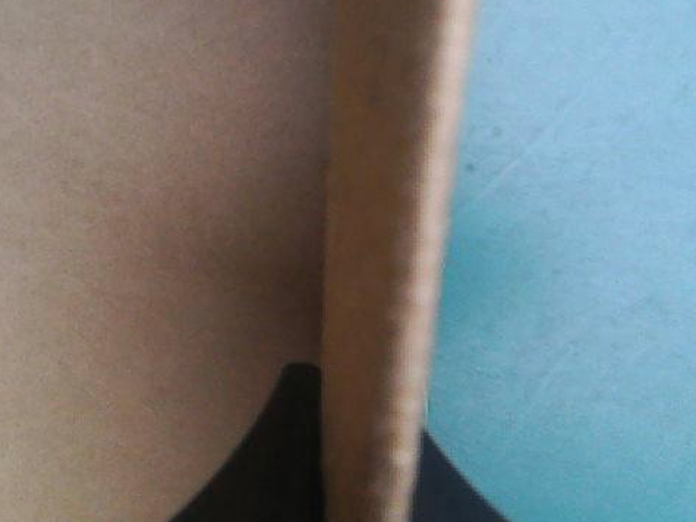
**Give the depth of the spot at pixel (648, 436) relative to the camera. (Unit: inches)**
7.0 inches, roughly.

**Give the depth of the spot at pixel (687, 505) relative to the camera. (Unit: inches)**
7.1 inches, roughly.

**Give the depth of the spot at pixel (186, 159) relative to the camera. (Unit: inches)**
5.8 inches, roughly.

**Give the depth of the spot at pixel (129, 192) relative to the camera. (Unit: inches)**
5.9 inches, roughly.

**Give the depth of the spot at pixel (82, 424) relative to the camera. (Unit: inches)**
6.4 inches, roughly.

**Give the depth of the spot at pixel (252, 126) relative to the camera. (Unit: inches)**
5.8 inches, roughly.

